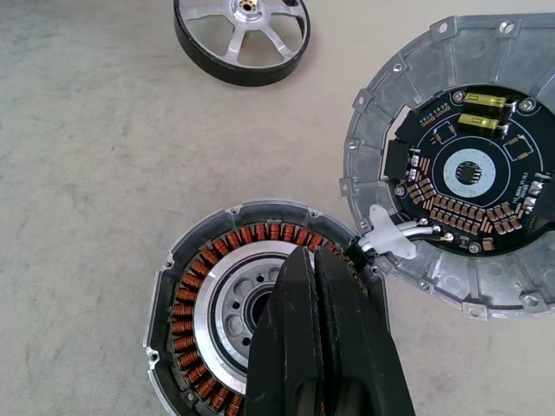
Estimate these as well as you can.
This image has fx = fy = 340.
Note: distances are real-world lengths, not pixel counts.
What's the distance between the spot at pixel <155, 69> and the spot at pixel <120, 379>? Approximately 0.172 metres.
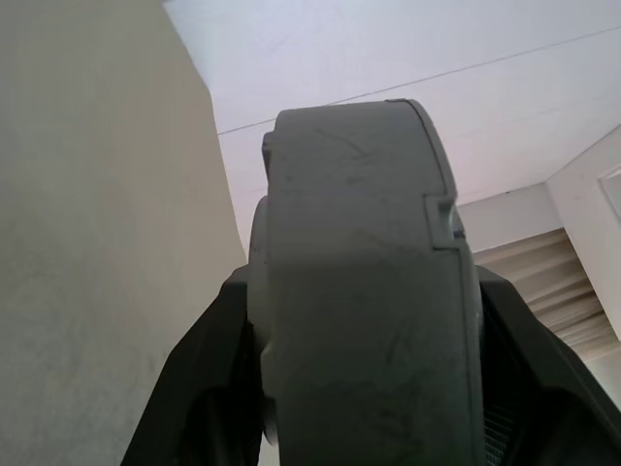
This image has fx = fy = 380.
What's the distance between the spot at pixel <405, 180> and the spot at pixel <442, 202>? Approximately 0.008 metres.
